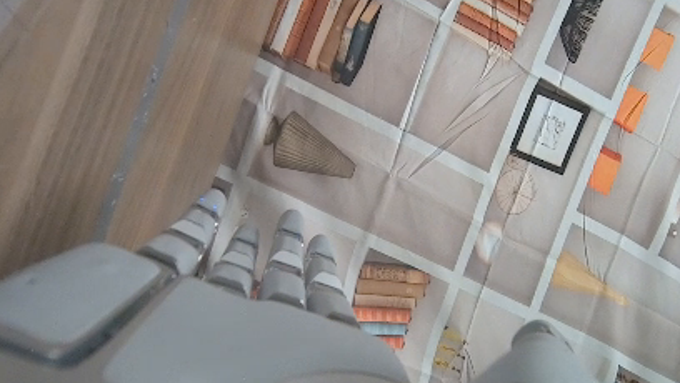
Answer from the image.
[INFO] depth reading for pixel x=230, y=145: 52.3 cm.
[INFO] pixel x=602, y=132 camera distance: 59.6 cm.
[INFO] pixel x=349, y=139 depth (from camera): 54.7 cm.
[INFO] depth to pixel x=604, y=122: 59.6 cm.
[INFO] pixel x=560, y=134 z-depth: 58.8 cm.
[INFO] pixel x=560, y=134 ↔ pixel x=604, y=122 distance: 7.4 cm.
